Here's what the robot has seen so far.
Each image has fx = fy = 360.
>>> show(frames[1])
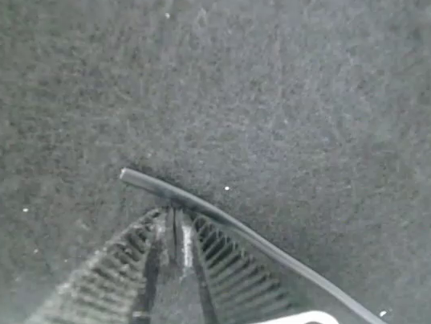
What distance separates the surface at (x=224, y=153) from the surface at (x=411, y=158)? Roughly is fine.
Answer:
Close to 6 centimeters.
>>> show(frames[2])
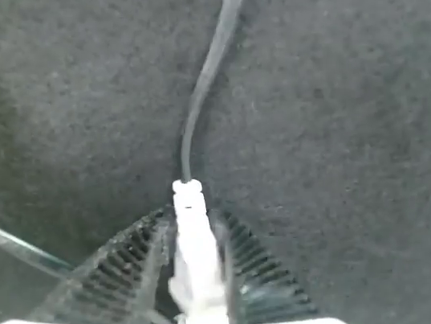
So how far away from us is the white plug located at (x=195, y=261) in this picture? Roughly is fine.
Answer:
The depth is 11 centimeters.
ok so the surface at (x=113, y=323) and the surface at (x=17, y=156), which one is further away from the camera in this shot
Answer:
The surface at (x=17, y=156).
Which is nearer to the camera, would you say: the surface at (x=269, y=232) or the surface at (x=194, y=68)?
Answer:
The surface at (x=194, y=68), it seems.
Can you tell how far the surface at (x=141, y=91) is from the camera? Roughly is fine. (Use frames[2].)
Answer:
The camera is 11 centimeters from the surface at (x=141, y=91).
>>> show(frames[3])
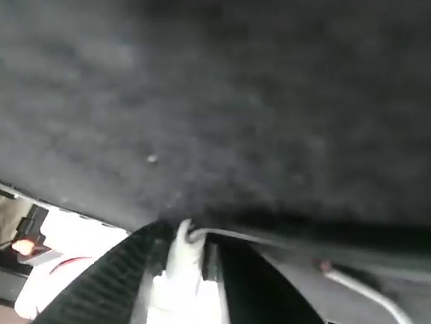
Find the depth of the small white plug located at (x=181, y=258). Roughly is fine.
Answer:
The small white plug located at (x=181, y=258) sits about 12 centimeters away.
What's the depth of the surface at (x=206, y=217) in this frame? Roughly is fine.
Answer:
It's 11 centimeters away.
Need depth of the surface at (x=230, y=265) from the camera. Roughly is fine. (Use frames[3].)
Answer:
The camera is 10 centimeters from the surface at (x=230, y=265).
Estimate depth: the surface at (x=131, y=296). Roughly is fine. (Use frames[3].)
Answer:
Close to 9 centimeters.
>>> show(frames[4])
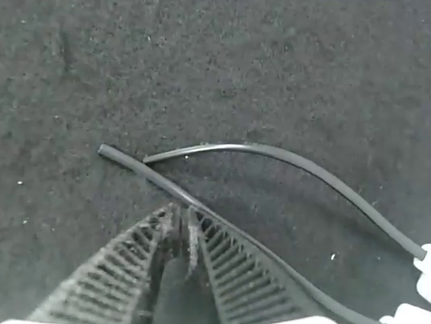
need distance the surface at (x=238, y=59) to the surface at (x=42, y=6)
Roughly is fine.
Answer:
8 centimeters or so.
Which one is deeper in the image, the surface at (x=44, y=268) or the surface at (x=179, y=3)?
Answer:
The surface at (x=179, y=3) is further away.
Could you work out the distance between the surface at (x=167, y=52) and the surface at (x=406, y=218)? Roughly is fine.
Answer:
Around 13 centimeters, point to point.
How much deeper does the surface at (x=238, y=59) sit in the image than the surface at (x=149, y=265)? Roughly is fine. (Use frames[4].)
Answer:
Around 6 centimeters, I think.
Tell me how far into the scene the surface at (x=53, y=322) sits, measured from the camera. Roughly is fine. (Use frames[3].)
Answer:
The surface at (x=53, y=322) sits about 8 centimeters away.
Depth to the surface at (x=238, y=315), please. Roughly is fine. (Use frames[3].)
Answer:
8 centimeters.
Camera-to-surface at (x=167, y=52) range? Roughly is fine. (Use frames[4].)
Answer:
Its depth is about 16 centimeters.
